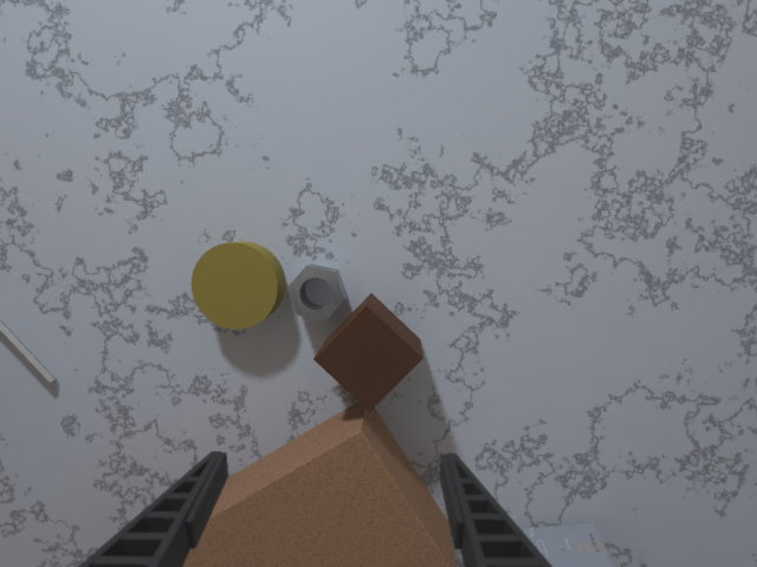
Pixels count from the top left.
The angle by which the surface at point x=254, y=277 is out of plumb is 90°.
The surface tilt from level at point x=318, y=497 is 0°.
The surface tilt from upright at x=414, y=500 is 1°.
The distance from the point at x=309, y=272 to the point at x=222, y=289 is 2 in.
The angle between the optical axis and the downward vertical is 8°.
